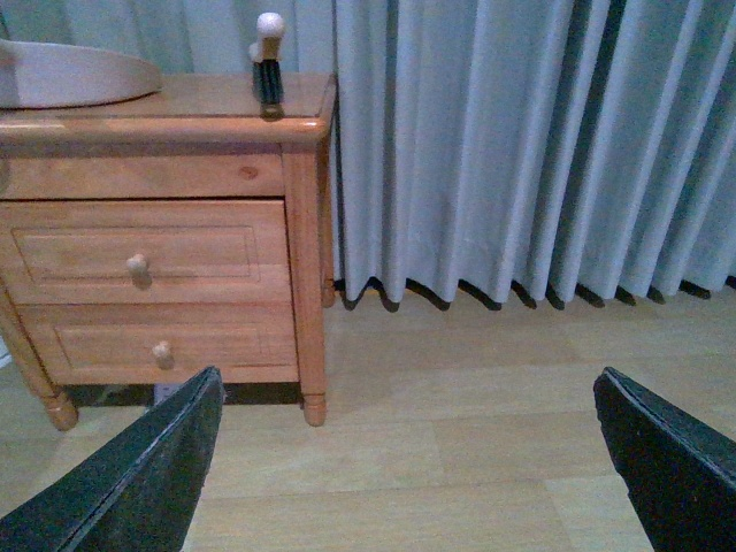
(1) How far does the brush seen at (267, 63) sit from pixel (602, 28)?
Solution: about 565 millimeters
(2) Give me the range from the camera to the brush seen at (267, 63).
Solution: about 673 millimeters
(3) How far away from the viewer does pixel (577, 190) sit?
Solution: about 907 millimeters
(4) dist pixel (160, 211) to pixel (458, 428)?
Solution: about 612 millimeters
(5) Who's closer to the camera, pixel (602, 28) or pixel (160, 211)?
Solution: pixel (160, 211)
